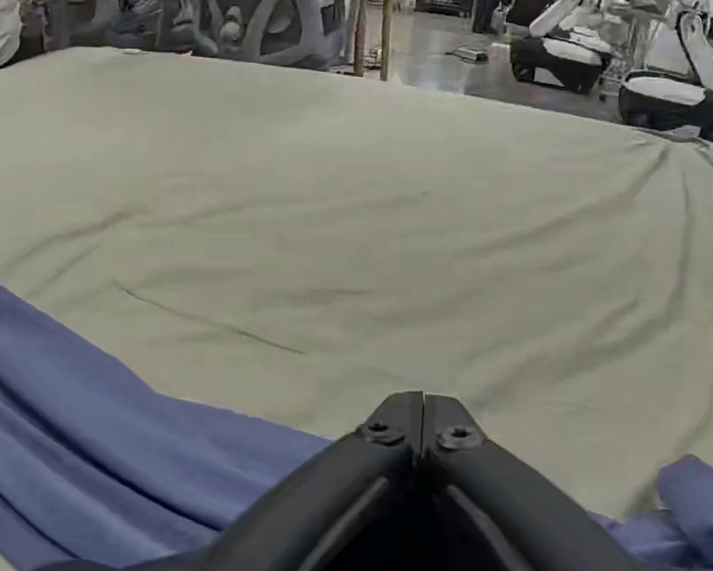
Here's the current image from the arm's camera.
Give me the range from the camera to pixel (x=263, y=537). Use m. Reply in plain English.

Pixel (x=263, y=537) sits 0.07 m from the camera.

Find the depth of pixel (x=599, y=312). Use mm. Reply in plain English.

Looking through the camera, pixel (x=599, y=312) is about 392 mm away.

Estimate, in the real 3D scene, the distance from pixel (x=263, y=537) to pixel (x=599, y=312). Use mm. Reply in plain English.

A straight line from pixel (x=263, y=537) to pixel (x=599, y=312) would be 385 mm long.

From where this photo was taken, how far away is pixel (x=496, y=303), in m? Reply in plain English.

In this image, the depth of pixel (x=496, y=303) is roughly 0.40 m.

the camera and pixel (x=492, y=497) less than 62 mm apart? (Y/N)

N

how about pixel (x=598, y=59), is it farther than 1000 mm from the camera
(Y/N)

Y

